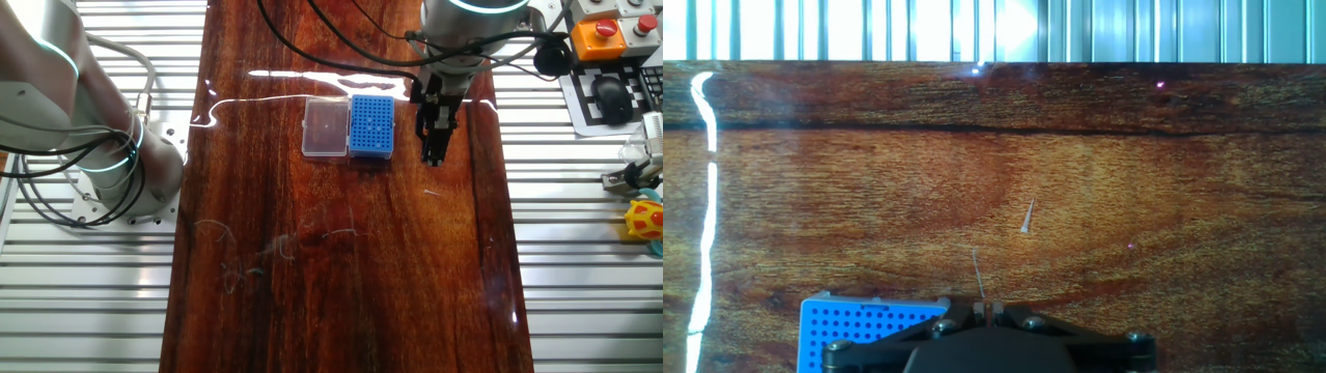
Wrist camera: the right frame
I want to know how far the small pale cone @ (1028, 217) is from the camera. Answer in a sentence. The small pale cone @ (1028, 217) is at a depth of 427 millimeters.
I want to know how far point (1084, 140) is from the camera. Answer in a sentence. Point (1084, 140) is at a depth of 427 millimeters.
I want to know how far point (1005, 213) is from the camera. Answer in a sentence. Point (1005, 213) is at a depth of 427 millimeters.
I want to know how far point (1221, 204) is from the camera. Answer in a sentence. Point (1221, 204) is at a depth of 427 millimeters.
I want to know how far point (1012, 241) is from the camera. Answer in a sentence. Point (1012, 241) is at a depth of 427 millimeters.
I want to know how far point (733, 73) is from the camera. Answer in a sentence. Point (733, 73) is at a depth of 428 millimeters.
